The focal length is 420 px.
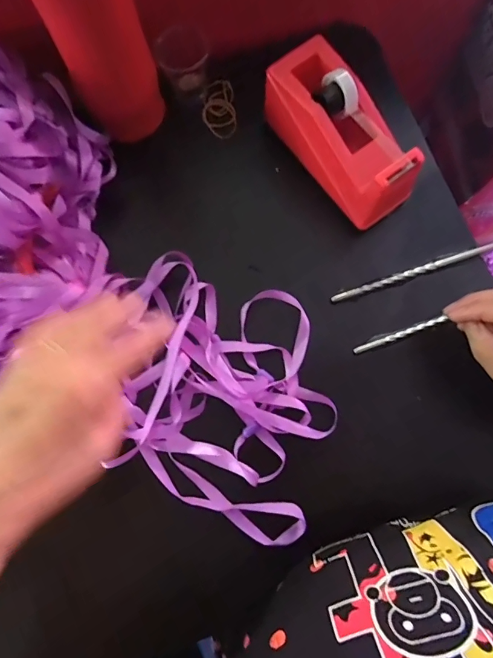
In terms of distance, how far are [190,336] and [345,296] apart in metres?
0.143

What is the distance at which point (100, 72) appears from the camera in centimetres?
32.6

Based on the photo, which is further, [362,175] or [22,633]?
[22,633]

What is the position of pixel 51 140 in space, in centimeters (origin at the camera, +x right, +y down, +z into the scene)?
(-16.8, -16.2, 35.8)

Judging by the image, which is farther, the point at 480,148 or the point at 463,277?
the point at 480,148

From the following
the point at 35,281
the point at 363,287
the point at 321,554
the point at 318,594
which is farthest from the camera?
the point at 363,287

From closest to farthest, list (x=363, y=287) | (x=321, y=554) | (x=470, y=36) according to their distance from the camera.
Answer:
1. (x=321, y=554)
2. (x=363, y=287)
3. (x=470, y=36)

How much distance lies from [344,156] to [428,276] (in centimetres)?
12.8

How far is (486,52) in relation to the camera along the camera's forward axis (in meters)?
0.509

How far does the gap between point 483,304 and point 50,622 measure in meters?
0.581

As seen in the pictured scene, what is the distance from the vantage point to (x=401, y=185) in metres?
0.332

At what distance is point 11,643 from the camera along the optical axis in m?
0.463

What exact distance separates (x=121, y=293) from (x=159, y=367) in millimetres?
77

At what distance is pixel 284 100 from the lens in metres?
0.356

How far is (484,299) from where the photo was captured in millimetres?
312

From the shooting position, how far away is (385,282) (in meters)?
0.376

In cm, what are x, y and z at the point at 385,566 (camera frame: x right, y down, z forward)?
(8.3, 14.3, 25.1)

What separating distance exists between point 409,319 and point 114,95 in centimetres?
31.8

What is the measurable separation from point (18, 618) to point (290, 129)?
59.9cm

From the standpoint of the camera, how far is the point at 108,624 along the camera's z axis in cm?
53.1

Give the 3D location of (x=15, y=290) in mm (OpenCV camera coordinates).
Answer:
(-183, -30, 331)

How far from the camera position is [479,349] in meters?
0.310

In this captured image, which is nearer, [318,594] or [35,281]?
[318,594]
